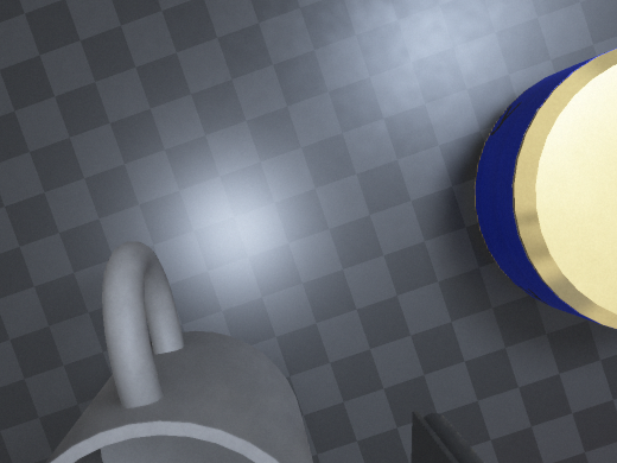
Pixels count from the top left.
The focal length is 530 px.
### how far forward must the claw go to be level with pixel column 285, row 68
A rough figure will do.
~3 in

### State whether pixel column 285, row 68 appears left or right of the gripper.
right

